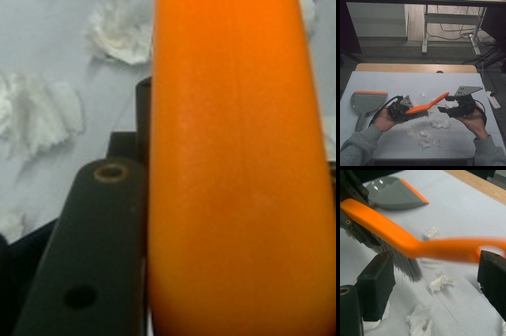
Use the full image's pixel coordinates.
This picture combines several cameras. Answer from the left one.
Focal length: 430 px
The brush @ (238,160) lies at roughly 6.9 centimeters from the camera.
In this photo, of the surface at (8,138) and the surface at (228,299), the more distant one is the surface at (8,138).
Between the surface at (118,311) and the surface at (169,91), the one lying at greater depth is the surface at (169,91).
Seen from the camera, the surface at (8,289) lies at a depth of 6.7 centimeters.
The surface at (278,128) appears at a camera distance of 7.1 centimeters.
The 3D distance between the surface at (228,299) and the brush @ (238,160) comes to 2.2 centimeters.
